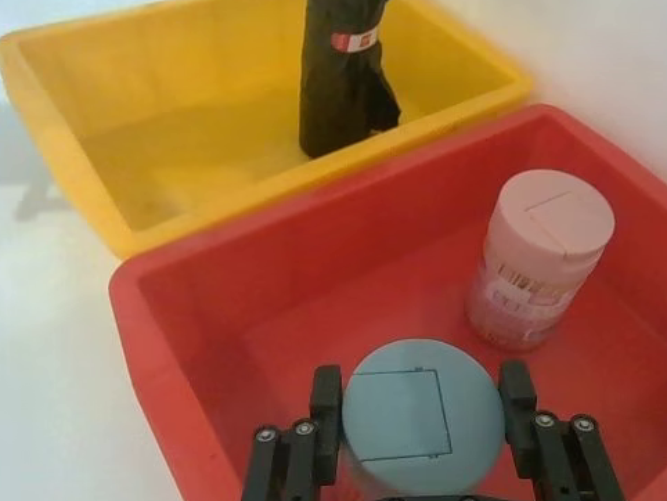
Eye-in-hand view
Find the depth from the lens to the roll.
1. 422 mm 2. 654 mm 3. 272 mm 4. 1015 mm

3.

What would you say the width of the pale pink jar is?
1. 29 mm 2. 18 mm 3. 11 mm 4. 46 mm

4.

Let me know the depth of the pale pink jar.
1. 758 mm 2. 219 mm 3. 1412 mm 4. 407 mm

2.

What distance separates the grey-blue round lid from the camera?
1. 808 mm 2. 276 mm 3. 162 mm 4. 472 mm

3.

